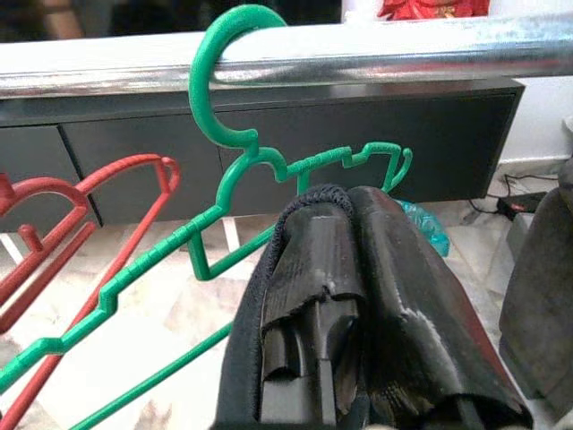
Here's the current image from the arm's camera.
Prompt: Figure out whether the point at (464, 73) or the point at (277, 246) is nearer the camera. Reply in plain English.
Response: Comparing how far the point at (277, 246) and the point at (464, 73) are from the camera, the nearer is the point at (277, 246).

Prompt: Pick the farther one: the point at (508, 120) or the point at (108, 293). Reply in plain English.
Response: Between the point at (508, 120) and the point at (108, 293), the greater distance from the camera belongs to the point at (508, 120).

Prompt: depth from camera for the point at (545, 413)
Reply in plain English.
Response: Along the camera's viewing axis, the point at (545, 413) is 77.8 centimetres out.

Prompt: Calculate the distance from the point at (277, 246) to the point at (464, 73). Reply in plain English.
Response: The distance from the point at (277, 246) to the point at (464, 73) is 10.8 centimetres.

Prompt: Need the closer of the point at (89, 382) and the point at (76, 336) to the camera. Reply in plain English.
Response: Comparing the point at (89, 382) with the point at (76, 336), the nearer to the camera is the point at (76, 336).

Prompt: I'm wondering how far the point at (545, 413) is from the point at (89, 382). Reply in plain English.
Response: The distance separating the point at (89, 382) and the point at (545, 413) is roughly 104.7 centimetres.

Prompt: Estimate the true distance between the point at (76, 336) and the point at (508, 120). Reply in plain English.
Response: The straight-line distance between the point at (76, 336) and the point at (508, 120) is 103.2 centimetres.

